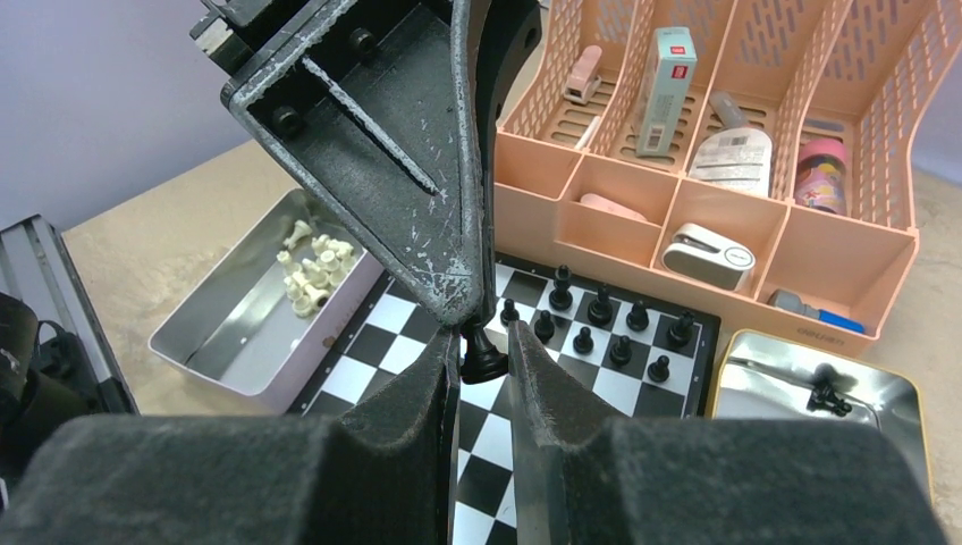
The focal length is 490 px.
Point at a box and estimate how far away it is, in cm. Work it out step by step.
Location: (668, 74)
Edges: (641, 86), (684, 97)
Size in pixels = √((684 − 641)² + (97 − 86)²) = 44 px
Actual size ≈ 4.3 cm
Depth = focal length × actual size / size in pixels = 490 × 4.3 / 44 = 47.9 cm
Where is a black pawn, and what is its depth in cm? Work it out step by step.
Location: (483, 361)
Edges: (484, 324), (484, 382)
Size in pixels = 382 − 324 = 58 px
Actual size ≈ 1.6 cm
Depth = focal length × actual size / size in pixels = 490 × 1.6 / 58 = 13.5 cm
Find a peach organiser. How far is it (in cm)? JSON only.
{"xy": [726, 199], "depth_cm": 38.0}
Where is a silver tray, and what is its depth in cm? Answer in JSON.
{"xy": [216, 341], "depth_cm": 41.9}
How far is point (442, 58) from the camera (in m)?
0.138
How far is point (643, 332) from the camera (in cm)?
38.5
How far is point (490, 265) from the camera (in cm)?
14.6
